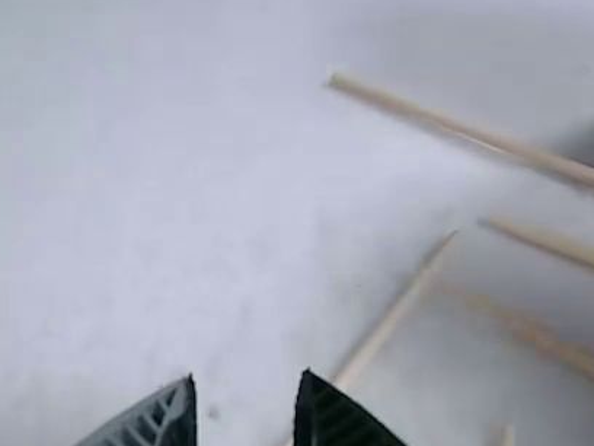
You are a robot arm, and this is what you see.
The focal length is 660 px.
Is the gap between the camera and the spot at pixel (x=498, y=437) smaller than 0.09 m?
no
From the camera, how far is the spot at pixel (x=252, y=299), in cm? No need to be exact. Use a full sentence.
The spot at pixel (x=252, y=299) is at a depth of 23 cm.
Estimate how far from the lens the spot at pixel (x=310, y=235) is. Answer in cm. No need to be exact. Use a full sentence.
Looking through the camera, the spot at pixel (x=310, y=235) is about 25 cm away.
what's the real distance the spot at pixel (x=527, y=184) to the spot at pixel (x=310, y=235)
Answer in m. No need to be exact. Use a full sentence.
From the spot at pixel (x=527, y=184) to the spot at pixel (x=310, y=235) it is 0.08 m.
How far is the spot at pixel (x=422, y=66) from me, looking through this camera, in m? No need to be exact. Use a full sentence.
The spot at pixel (x=422, y=66) has a depth from the camera of 0.31 m.
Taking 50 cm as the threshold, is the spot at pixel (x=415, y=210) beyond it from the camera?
no
